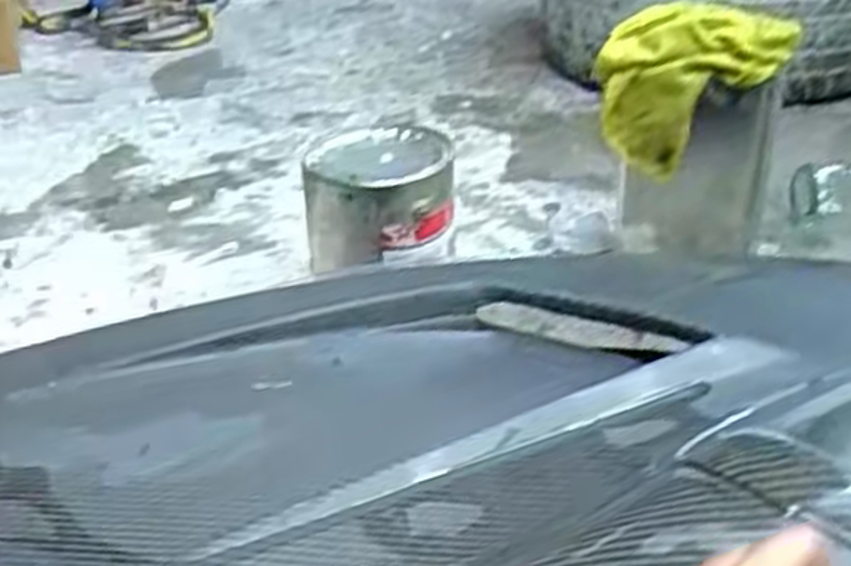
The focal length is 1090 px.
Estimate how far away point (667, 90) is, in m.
1.147
